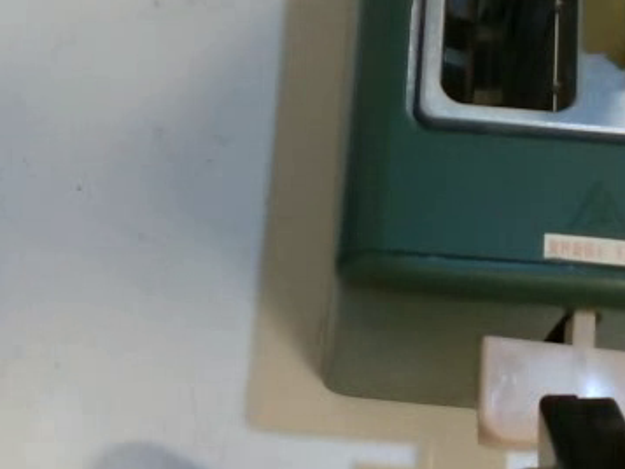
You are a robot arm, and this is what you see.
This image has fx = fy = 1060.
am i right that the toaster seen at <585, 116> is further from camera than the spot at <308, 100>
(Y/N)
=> N
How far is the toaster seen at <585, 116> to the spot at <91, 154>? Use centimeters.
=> ~23.0 centimeters
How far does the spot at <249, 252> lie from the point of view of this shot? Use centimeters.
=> ~41.4 centimeters
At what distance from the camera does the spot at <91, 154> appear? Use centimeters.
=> ~42.8 centimeters
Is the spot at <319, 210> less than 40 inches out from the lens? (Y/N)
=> Y
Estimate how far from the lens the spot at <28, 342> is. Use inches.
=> ~15.9 inches
